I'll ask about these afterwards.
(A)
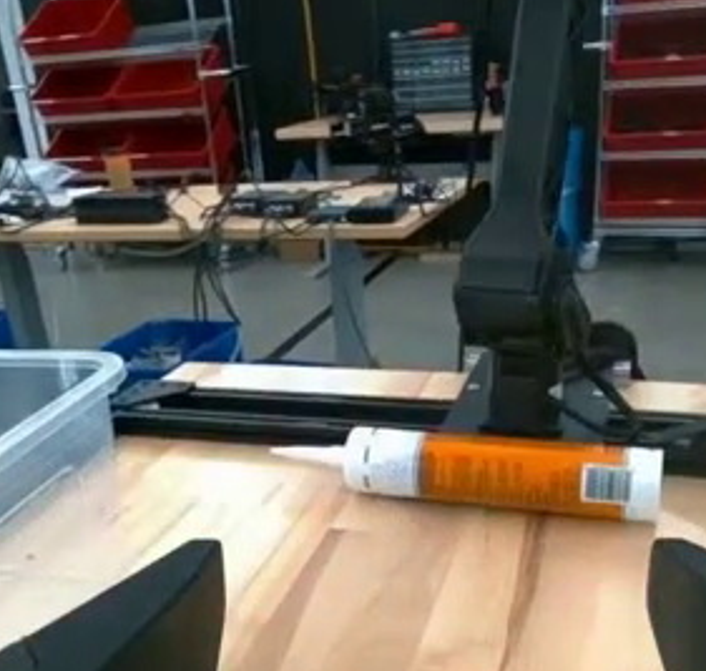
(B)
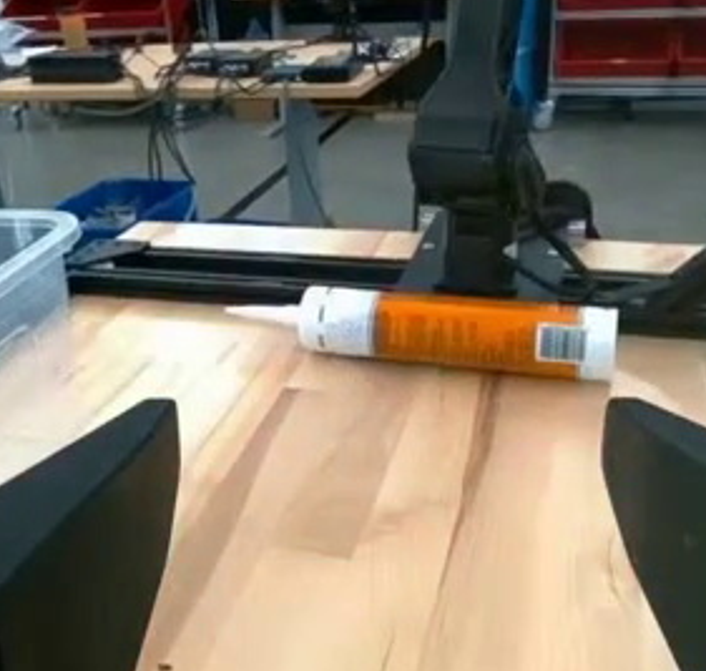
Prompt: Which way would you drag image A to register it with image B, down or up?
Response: up

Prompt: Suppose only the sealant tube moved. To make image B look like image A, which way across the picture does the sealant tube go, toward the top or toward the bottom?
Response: toward the bottom

